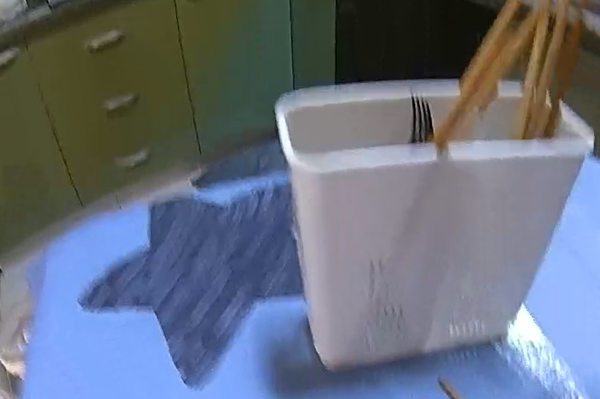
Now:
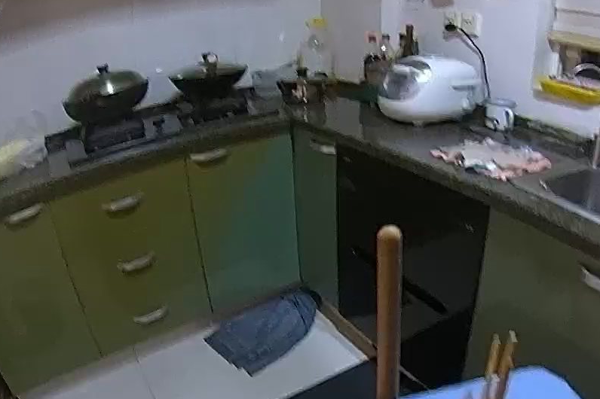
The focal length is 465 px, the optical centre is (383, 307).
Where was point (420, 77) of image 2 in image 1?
out of view
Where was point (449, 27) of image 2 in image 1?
out of view
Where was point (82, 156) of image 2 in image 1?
[63, 0]
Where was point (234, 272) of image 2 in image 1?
[224, 110]
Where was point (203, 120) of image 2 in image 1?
out of view
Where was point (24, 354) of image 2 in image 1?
[1, 213]
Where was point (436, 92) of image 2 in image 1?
out of view
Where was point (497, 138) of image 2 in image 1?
out of view
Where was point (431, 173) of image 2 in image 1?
out of view
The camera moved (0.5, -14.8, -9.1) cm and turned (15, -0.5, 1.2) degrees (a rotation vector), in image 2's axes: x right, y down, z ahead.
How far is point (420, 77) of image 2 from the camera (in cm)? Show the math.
In image 1: out of view, so can't triangulate
Depth by eye: about 129.7 cm
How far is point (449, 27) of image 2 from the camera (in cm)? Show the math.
In image 1: out of view, so can't triangulate
Depth by eye: about 149.1 cm
